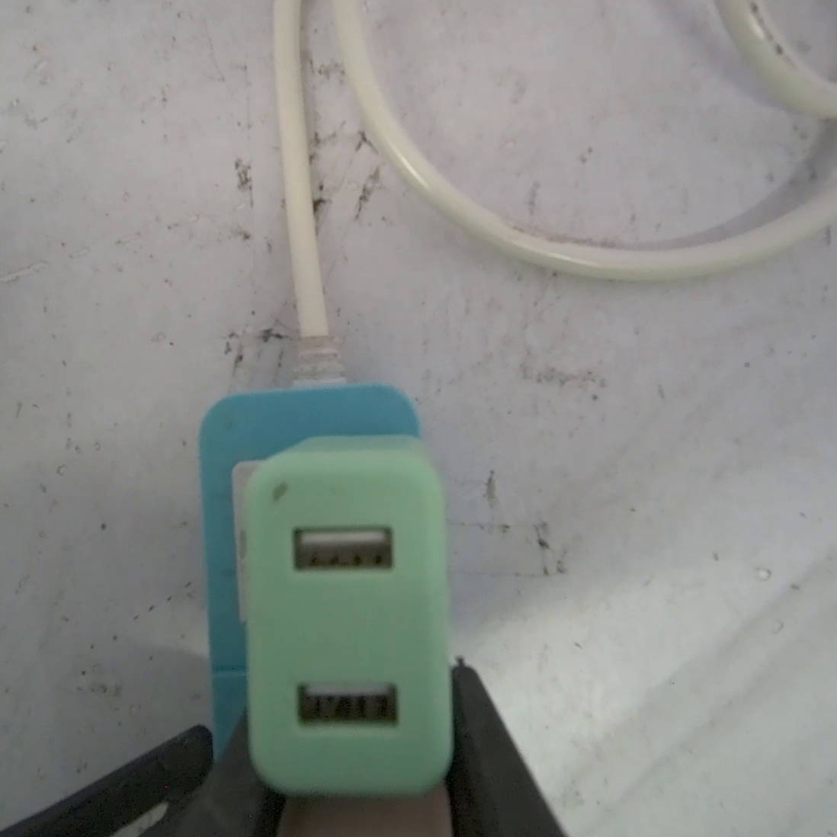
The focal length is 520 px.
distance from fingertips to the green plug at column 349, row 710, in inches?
1.4 inches from the fingertips.
